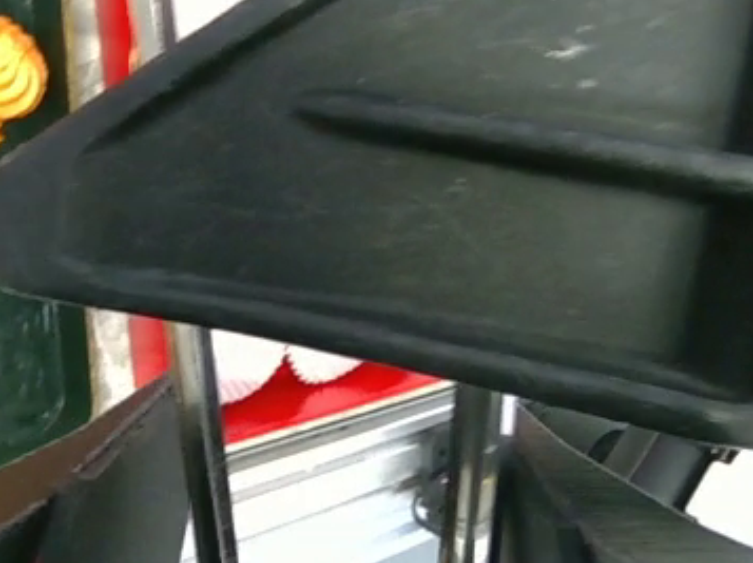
Question: fingertips to the right of the red tray @ x=287, y=403?
Answer: yes

Question: Looking at this image, if the gripper moves 0.062 m forward, will the fingertips travel beyond the red tray @ x=287, y=403?
Answer: no

